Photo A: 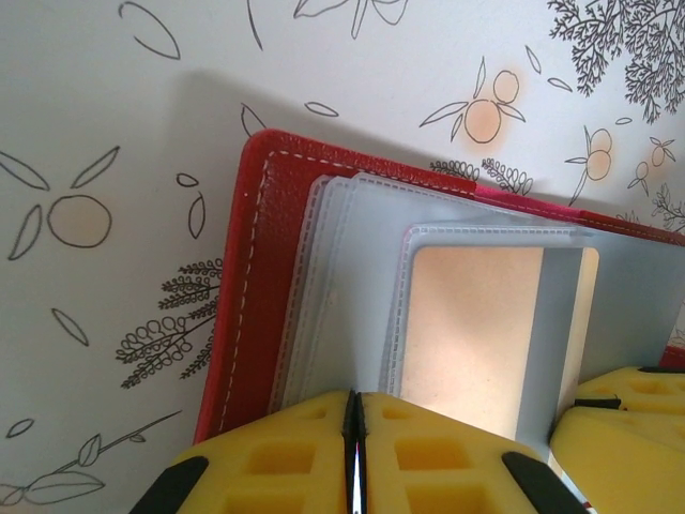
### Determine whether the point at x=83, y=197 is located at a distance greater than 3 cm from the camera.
yes

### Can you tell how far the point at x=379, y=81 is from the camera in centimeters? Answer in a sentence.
Its depth is about 8.9 cm.

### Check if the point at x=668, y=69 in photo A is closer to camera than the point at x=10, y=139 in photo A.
no

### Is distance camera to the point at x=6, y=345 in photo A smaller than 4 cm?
no

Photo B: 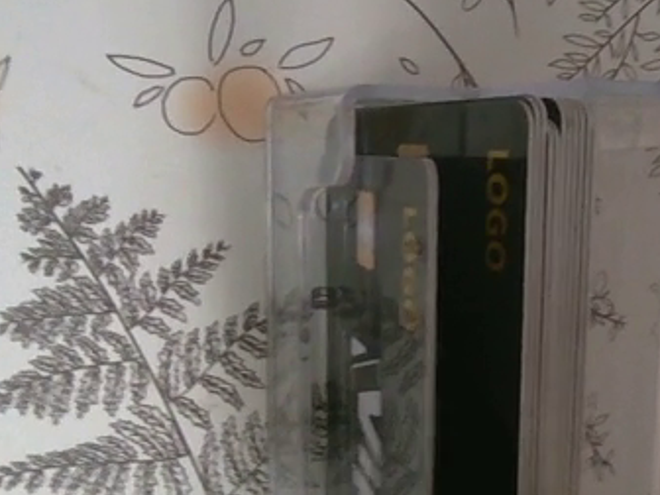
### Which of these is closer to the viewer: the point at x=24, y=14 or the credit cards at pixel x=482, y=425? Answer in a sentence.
The credit cards at pixel x=482, y=425 are the nearer one.

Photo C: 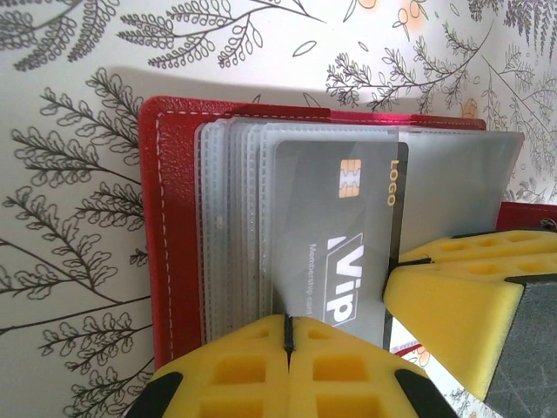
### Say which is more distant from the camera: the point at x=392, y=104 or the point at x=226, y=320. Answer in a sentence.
The farther one is the point at x=392, y=104.

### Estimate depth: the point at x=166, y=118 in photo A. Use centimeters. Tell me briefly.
Looks like 7.3 cm.

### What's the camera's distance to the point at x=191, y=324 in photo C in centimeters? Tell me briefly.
Estimated at 8.7 cm.

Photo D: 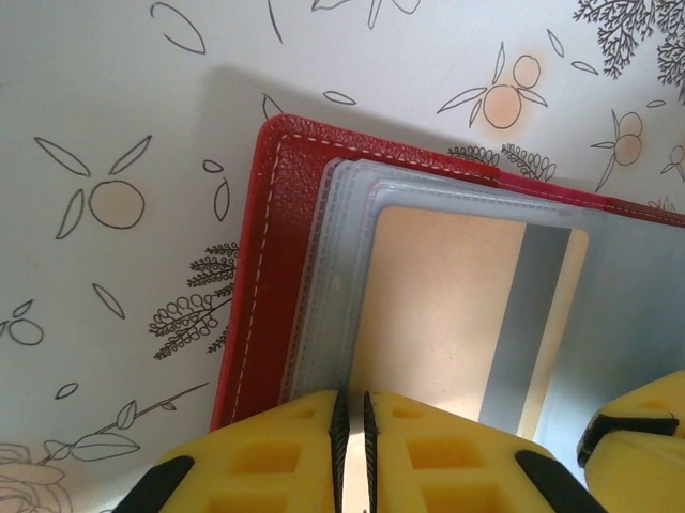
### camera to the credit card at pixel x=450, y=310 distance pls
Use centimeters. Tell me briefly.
Depth: 9.6 cm.

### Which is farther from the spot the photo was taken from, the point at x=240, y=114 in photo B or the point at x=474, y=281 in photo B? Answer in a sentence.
The point at x=240, y=114 in photo B is the more distant one.

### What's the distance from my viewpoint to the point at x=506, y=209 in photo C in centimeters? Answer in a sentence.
It's about 17.1 cm away.

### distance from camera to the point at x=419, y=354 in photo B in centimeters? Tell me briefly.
About 10.0 cm from the camera.

